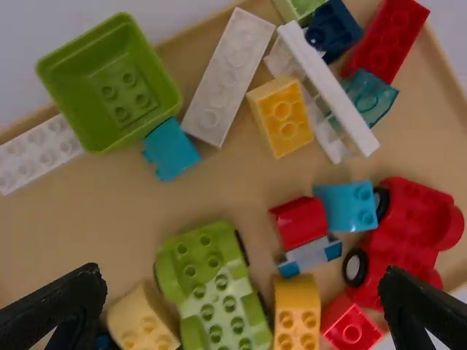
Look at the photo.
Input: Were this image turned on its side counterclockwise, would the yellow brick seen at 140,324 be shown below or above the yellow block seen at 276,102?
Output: Below.
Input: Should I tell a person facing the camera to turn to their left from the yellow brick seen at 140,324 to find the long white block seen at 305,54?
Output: Yes.
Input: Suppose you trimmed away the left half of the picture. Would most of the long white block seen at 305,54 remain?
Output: Yes.
